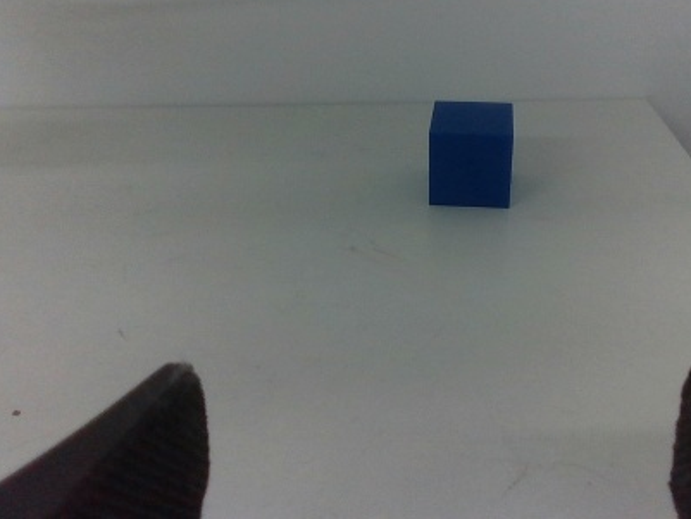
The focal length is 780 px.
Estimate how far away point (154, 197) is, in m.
0.511
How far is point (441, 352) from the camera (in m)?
0.366
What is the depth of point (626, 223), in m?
0.468
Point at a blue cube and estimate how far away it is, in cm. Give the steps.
Location: (471, 154)
Edge pixels: (471, 102), (471, 206)
Size in pixels = 206 - 102 = 104 px
Real size: about 6.8 cm
Depth = focal length * real size / size in pixels = 780 * 6.8 / 104 = 51.0 cm
